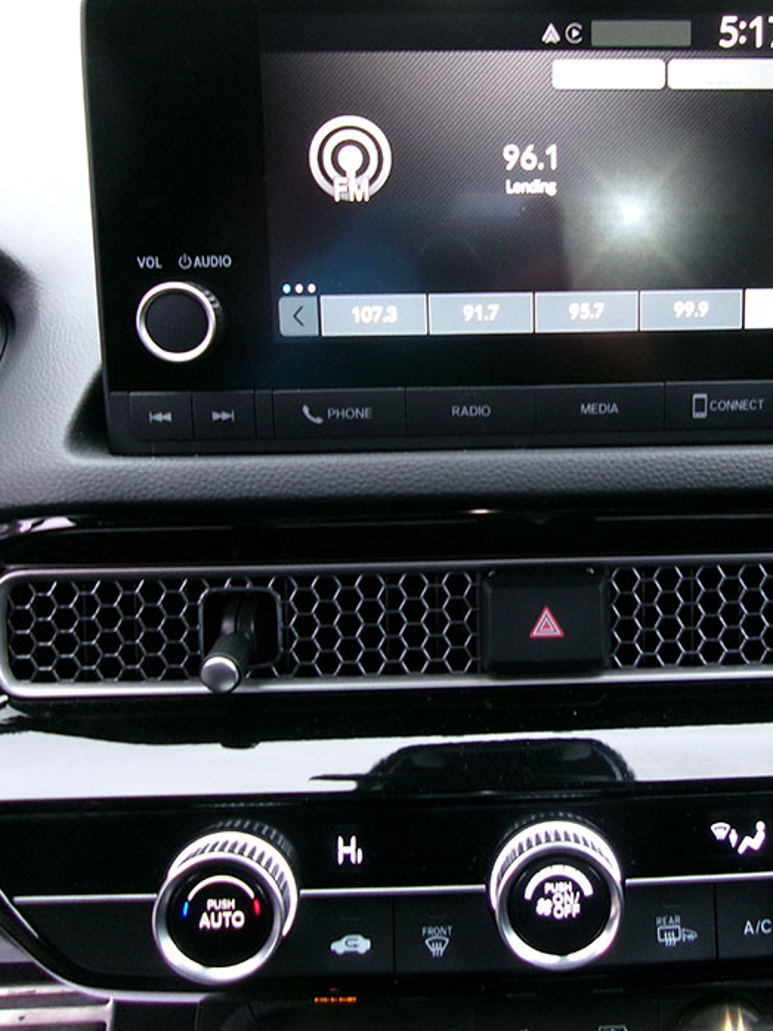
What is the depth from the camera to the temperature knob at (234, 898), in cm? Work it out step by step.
Opposite edges: (223, 830), (223, 985)
Physical span across the line of sight ≈ 4.1 cm
Span in the image = 985 − 830 = 155 px
Focal length ≈ 1150 px
Distance from the camera = focal length × physical span ÷ span in the image = 1150 × 4.1 ÷ 155 = 30.4 cm
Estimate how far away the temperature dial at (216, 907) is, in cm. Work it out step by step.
Opposite edges: (225, 829), (225, 984)
Physical span across the line of sight ≈ 4.1 cm
Span in the image = 984 − 829 = 155 px
Distance from the camera = focal length × physical span ÷ span in the image = 1150 × 4.1 ÷ 155 = 30.4 cm
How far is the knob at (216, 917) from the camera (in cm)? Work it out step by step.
Opposite edges: (225, 829), (225, 985)
Physical span across the line of sight ≈ 4.1 cm
Span in the image = 985 − 829 = 156 px
Distance from the camera = focal length × physical span ÷ span in the image = 1150 × 4.1 ÷ 156 = 30.2 cm
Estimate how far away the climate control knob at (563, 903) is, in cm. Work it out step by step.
Opposite edges: (555, 820), (555, 970)
Physical span across the line of sight ≈ 4.0 cm
Span in the image = 970 − 820 = 150 px
Distance from the camera = focal length × physical span ÷ span in the image = 1150 × 4.0 ÷ 150 = 30.7 cm
